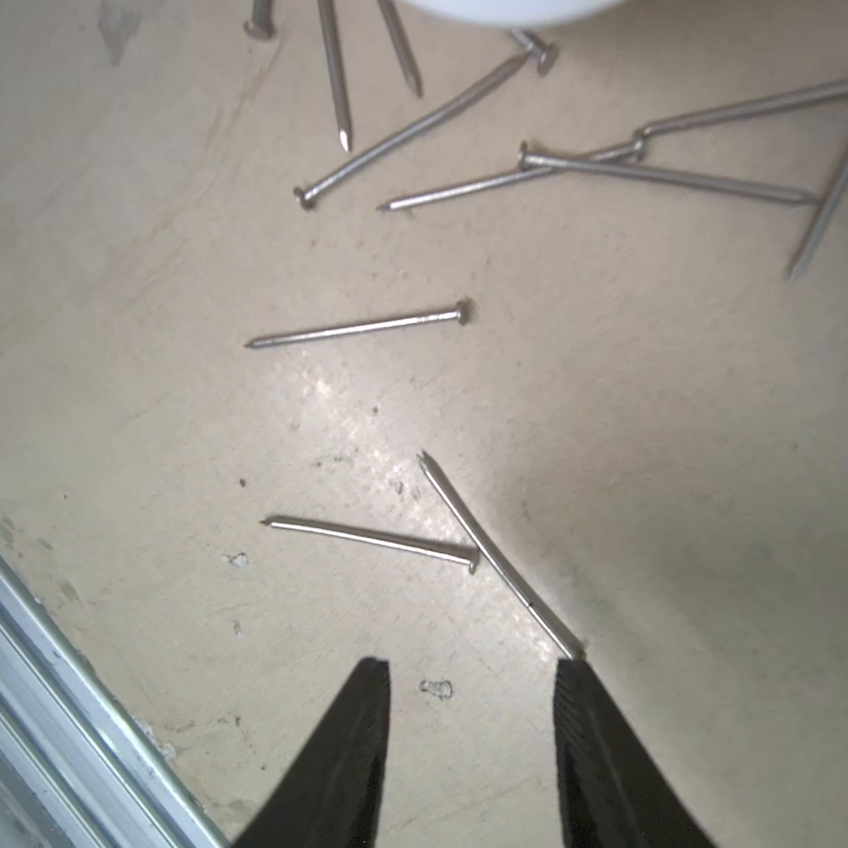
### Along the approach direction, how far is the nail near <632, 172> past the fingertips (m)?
0.077

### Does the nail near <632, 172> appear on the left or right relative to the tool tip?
right

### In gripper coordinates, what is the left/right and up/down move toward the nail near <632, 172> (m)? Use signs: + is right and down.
0.041, -0.086

